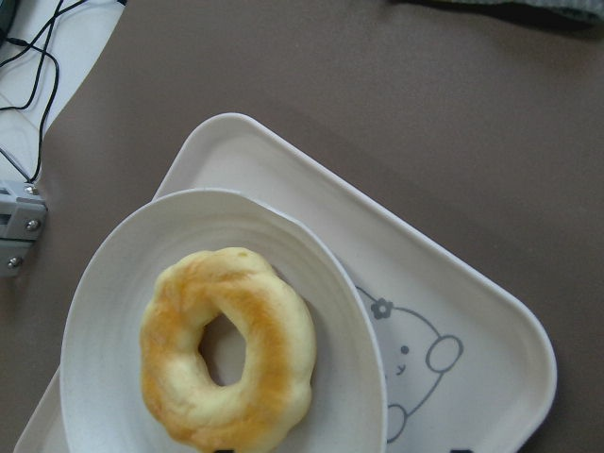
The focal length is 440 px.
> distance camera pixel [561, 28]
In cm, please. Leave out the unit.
18.4
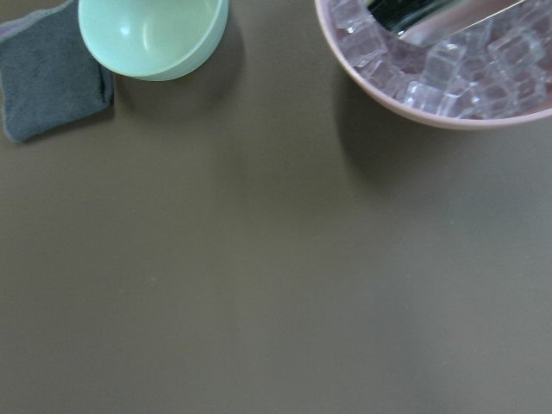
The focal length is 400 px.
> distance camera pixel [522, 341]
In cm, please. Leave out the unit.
29.4
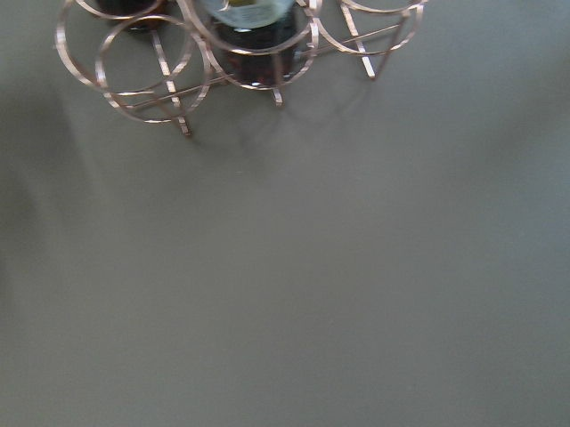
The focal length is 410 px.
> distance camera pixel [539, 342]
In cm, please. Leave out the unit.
36.2
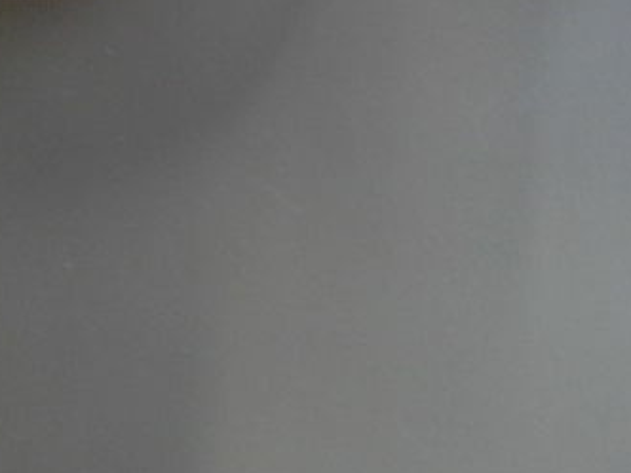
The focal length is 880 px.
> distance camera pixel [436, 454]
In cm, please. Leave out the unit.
35.2
